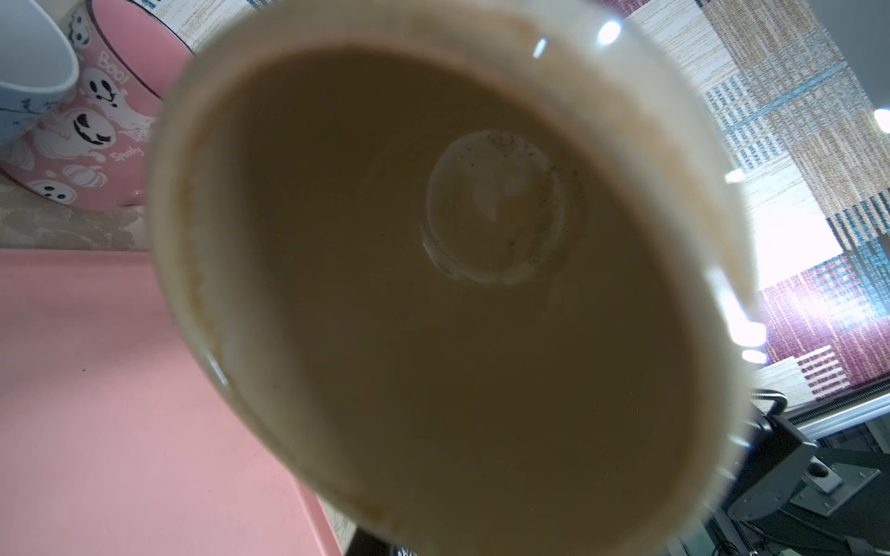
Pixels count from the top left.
Operator: Should a person facing the camera turn left to look at the mug at [79, 159]?
Robot: no
Operator: If a tag for the gripper must sit beside it facing the mug at [79, 159], should it go on the gripper's left or right side?
Robot: left
Operator: On which side should I place a label so it stays clear of the pink plastic tray at [134, 468], right or left?
Robot: right
Operator: Is the left half of the image free of the part of the pink plastic tray at [134, 468]?
Robot: no
